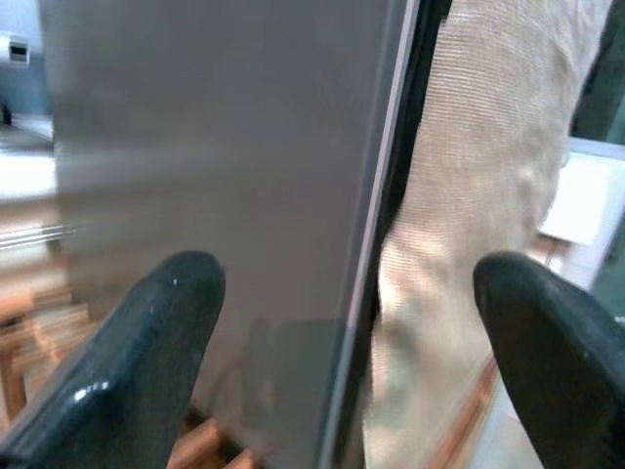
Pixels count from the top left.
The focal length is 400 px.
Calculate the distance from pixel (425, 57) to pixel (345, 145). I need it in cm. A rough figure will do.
5 cm
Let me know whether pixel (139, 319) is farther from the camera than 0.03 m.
Yes
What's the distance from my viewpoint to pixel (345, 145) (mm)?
199 mm
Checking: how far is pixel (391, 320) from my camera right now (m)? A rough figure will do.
0.21 m
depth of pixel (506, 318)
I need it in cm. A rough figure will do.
9 cm
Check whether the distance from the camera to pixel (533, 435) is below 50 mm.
No
